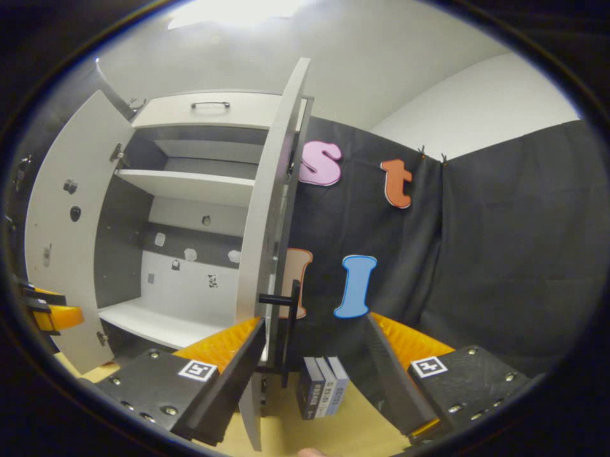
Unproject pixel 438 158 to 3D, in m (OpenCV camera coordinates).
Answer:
(0.839, -0.509, 1.028)

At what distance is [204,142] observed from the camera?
0.53m

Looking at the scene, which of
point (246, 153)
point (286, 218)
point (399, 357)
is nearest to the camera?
point (399, 357)

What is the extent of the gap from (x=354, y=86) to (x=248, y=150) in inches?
57.98

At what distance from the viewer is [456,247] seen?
78.7 cm

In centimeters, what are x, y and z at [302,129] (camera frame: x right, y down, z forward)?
(-0.7, -27.9, 45.0)

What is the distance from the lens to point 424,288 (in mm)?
868

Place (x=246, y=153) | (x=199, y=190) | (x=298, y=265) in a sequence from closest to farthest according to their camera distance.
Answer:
(x=199, y=190)
(x=246, y=153)
(x=298, y=265)

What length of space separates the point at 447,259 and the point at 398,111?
5.218 feet

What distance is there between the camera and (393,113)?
1.56 meters

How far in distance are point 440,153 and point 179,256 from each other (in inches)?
59.93

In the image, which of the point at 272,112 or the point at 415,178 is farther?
the point at 415,178

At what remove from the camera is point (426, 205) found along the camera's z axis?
0.91 m

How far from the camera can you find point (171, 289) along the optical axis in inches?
24.49

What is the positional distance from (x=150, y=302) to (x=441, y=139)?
1.85 m

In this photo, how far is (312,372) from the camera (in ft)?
1.73

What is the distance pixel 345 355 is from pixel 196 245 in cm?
87.9

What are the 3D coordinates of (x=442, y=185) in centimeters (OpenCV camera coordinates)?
(76.0, -27.6, 92.5)

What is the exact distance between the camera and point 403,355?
0.08 m

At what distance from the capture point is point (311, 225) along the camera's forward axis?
834mm

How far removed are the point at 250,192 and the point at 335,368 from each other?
0.70 metres

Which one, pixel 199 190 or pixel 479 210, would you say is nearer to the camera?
pixel 199 190

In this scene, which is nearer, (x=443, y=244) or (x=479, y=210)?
(x=479, y=210)
